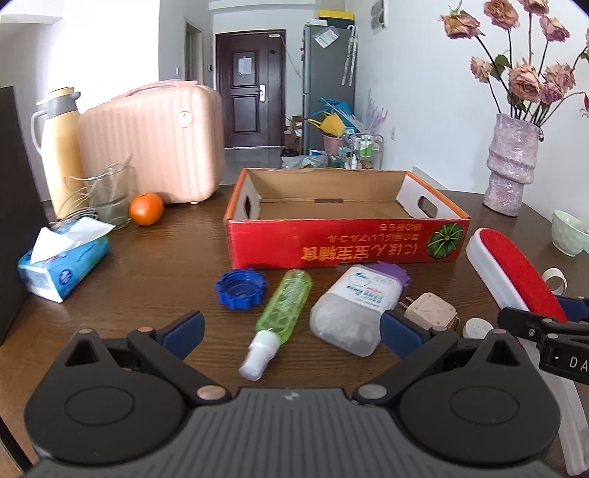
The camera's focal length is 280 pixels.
In this wrist-camera shot, is the box at 346,243 to the right or the left of the blue cap at 241,289? -> right
Does the beige plug adapter have to move left or right to be centred horizontally in the picture? -> left
Which direction, right or left, gets the green spray bottle over to the beige plug adapter? -> right
Would you say the blue cap at 241,289 is wider than 92 mm? True or false? -> False
